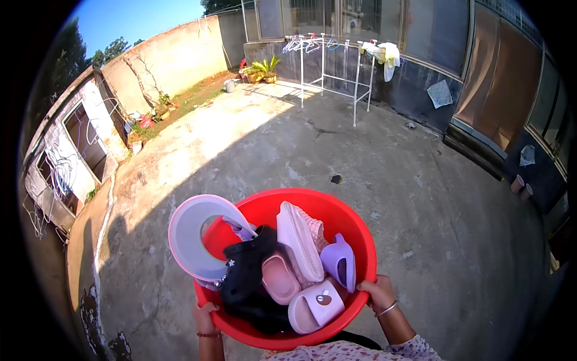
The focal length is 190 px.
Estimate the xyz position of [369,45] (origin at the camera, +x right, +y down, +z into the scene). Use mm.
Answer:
(874, -1739, 1800)

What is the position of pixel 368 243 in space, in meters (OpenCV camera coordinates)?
(0.176, 0.167, 0.447)

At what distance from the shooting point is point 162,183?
7.558ft

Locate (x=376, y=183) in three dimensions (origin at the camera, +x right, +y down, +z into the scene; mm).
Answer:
(850, 28, 1999)

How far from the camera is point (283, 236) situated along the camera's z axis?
45.7 cm

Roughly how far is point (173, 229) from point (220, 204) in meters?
0.143

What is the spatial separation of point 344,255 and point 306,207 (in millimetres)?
269

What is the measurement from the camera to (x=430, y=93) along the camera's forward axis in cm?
251.3

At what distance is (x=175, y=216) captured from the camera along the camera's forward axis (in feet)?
1.213

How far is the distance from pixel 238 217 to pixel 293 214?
0.151m

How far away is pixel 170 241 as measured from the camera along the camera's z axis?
0.352m

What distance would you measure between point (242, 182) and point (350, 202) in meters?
1.267

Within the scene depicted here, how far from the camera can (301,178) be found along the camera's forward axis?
210.5cm

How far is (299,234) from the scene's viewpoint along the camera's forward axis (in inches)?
18.24

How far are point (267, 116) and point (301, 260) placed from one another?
3243 mm

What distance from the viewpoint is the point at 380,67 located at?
251.9 cm

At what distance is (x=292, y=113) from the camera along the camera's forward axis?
3258 mm
